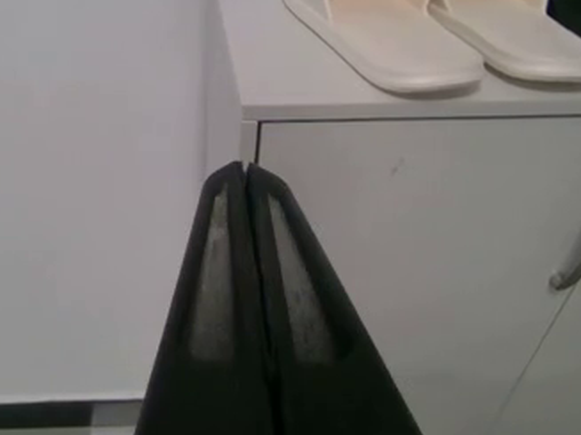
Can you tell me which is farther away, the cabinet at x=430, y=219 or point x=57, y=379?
point x=57, y=379
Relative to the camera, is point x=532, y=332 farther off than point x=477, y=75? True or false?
true
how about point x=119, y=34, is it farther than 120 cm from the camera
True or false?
false
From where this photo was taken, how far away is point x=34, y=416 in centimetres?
97.2
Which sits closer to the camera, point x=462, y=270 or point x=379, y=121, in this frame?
point x=379, y=121
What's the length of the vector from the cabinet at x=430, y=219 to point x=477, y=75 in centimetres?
10.9
